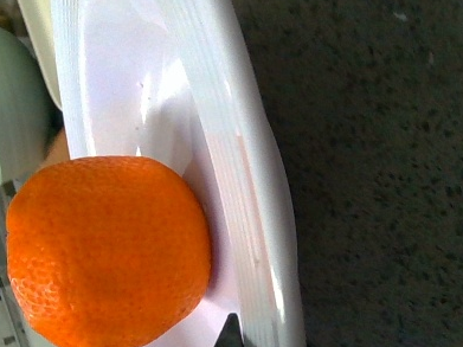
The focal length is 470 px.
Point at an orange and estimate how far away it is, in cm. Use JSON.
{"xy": [108, 237], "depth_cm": 14.3}
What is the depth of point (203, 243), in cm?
16.1
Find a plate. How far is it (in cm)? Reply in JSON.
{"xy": [155, 77], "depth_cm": 16.9}
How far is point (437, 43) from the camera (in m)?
0.096
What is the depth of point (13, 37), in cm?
38.3
